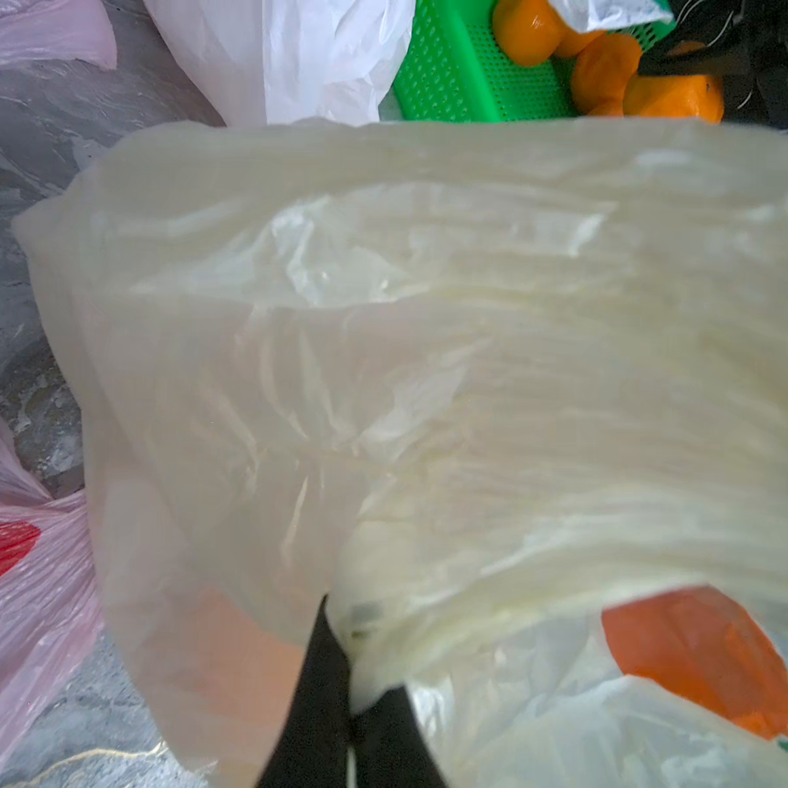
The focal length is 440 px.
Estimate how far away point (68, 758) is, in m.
0.20
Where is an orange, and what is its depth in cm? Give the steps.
Position in the image: (531, 28)
Edges: (494, 33), (564, 33)
Size in the image = 564 − 494 = 70 px
Actual size ≈ 7.0 cm
Distance = focal length × actual size ÷ size in the image = 440 × 7.0 ÷ 70 = 44.0 cm
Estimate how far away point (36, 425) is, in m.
0.21
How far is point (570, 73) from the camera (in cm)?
52.1
